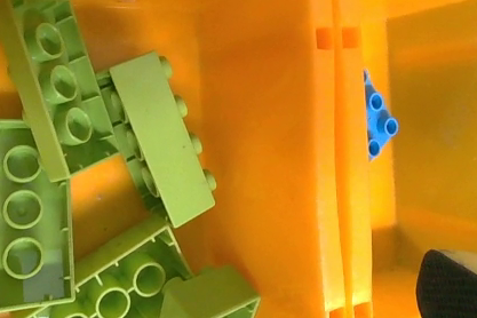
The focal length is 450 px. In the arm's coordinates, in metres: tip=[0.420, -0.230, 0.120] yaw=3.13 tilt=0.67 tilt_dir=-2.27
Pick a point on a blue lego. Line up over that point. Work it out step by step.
Blue lego: pixel (379, 120)
Spot straight below the gripper: (90, 205)
Error right in the image ≈ 0.141 m
Error up in the image ≈ 0.034 m
Image right, in the arm's axes = (cos(yaw), sin(yaw)) = (cos(3.13), sin(3.13)) = (-1.000, 0.012)
Image up, in the arm's axes = (-sin(yaw), cos(yaw)) = (-0.012, -1.000)
Move = error right · image right + error up · image up = 0.141 · (-1.000, 0.012) + 0.034 · (-0.012, -1.000) = (-0.141, -0.032) m
Goal = tip + move = (0.420, -0.230) + (-0.141, -0.032) = (0.279, -0.262) m
Length of the move = √((-0.141)² + (-0.032)²) = 0.145 m
Lined up before moving (within 0.02 m)? 0.145 ≥ 0.02, so no
